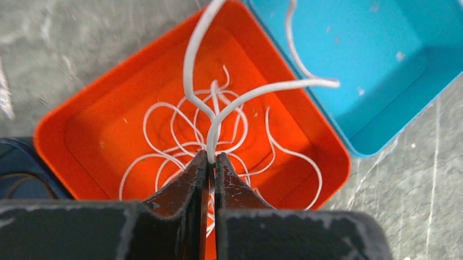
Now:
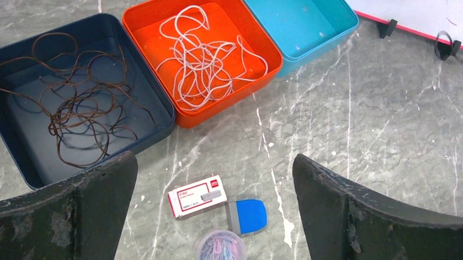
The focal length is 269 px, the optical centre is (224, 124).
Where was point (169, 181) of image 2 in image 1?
out of view
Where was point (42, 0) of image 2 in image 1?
out of view
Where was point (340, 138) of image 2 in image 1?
[417, 234]
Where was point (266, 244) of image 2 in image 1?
out of view
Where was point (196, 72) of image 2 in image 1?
hidden
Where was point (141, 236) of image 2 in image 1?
out of view
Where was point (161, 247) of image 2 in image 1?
out of view
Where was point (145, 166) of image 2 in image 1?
out of view
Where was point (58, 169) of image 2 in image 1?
out of view
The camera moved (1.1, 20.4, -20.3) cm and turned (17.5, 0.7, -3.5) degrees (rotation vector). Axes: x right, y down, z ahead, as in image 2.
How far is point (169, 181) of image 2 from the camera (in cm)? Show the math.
Same point in image 1: out of view, so can't triangulate
Depth ≈ 37.3 cm
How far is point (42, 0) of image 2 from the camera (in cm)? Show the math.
Same point in image 1: out of view, so can't triangulate
Depth ≈ 40.9 cm
